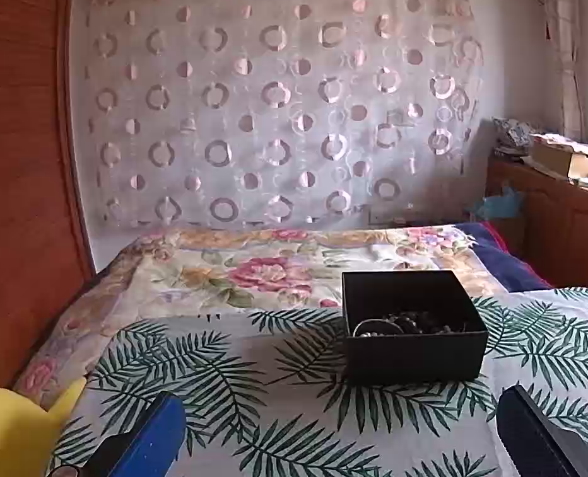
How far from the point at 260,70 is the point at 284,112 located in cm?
27.1

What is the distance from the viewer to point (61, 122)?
1.070 m

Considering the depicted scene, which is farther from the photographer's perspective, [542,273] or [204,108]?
[204,108]

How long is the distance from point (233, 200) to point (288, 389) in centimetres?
191.4

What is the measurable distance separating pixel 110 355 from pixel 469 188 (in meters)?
2.253

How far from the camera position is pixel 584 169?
1444mm

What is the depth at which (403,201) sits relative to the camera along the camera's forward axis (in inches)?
87.29

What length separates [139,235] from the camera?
2203mm

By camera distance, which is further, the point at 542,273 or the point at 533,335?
the point at 542,273

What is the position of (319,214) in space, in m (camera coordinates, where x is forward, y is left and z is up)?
(2.241, -0.146, 0.139)

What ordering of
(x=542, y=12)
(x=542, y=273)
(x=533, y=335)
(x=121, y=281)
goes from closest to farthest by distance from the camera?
1. (x=533, y=335)
2. (x=121, y=281)
3. (x=542, y=273)
4. (x=542, y=12)

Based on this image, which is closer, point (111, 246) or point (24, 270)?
point (24, 270)

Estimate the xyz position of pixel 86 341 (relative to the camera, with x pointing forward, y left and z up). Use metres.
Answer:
(0.786, 0.489, -0.220)

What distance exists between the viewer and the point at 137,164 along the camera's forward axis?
207.6 cm

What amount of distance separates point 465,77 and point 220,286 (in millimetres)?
1836

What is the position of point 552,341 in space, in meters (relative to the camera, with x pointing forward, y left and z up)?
(0.356, -0.291, -0.111)

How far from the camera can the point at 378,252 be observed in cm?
134.7

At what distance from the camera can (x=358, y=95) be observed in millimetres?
2019

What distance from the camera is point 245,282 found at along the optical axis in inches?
45.53

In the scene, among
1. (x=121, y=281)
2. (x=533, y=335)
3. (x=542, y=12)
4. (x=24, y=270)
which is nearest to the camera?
(x=533, y=335)

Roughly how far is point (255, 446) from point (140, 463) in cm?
21.8

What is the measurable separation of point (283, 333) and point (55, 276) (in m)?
0.965

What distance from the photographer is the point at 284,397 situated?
322mm
